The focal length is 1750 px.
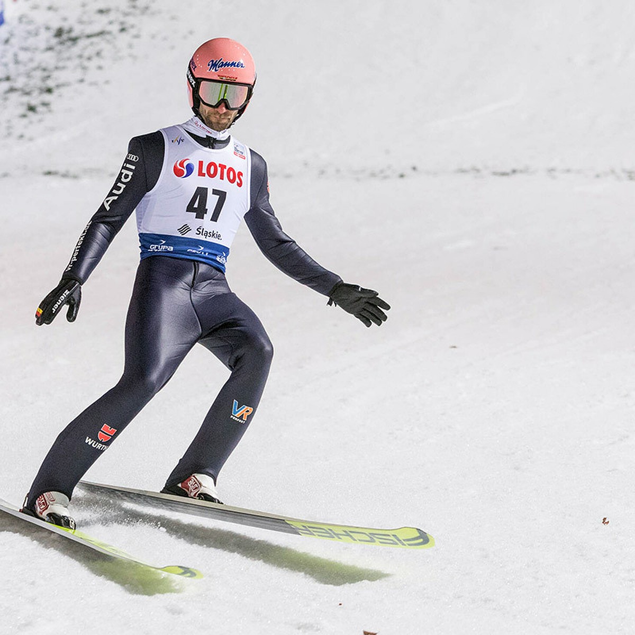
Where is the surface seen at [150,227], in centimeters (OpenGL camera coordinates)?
(-71, 38, -742)

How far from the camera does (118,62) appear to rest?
34.5m

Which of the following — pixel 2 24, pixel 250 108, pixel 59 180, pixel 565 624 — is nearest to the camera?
pixel 565 624

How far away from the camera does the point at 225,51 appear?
7270mm

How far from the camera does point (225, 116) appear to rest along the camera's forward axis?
291 inches

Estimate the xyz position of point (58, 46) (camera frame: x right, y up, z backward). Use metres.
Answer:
(-5.26, 5.51, -35.47)

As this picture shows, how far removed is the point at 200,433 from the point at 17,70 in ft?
89.1

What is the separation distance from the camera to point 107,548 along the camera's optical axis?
634cm

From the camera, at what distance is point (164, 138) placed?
7297 millimetres

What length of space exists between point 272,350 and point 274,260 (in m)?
0.72

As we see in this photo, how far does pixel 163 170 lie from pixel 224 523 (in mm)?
1491

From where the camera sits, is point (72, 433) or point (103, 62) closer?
point (72, 433)

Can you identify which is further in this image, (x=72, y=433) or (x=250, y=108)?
(x=250, y=108)

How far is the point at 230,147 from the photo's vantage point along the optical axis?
7570 mm

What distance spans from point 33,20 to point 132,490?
31.0 m

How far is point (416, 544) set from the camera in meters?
6.39

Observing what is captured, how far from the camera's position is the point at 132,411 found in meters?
6.86

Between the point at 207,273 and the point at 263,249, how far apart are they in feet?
2.18

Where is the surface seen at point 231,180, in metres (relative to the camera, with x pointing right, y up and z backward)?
(-0.37, 0.59, -7.48)

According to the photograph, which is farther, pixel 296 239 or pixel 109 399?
pixel 296 239

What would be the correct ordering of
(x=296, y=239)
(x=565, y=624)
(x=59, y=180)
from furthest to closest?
1. (x=59, y=180)
2. (x=296, y=239)
3. (x=565, y=624)

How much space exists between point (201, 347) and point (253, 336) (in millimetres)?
6072

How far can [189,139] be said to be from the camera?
7359 millimetres
